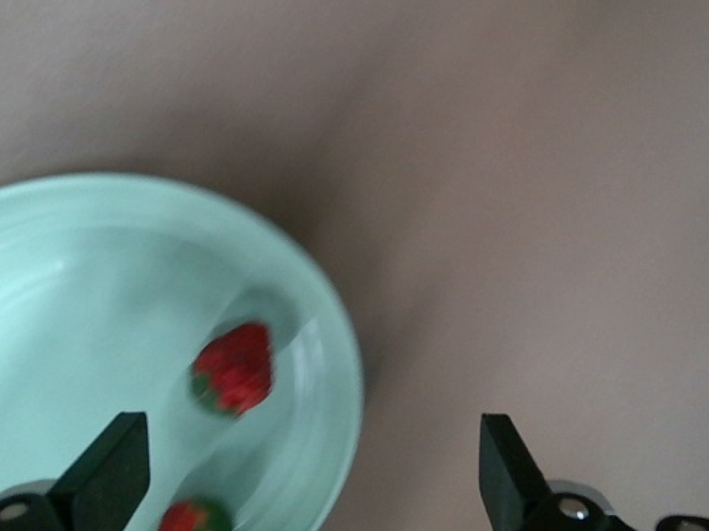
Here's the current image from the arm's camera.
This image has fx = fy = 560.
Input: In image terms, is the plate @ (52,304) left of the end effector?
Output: Yes
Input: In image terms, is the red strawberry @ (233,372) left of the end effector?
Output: Yes
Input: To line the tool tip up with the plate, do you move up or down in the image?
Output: Up
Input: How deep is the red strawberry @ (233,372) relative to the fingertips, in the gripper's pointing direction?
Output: Roughly 5.0 cm
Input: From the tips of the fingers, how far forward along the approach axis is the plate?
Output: Roughly 4.8 cm
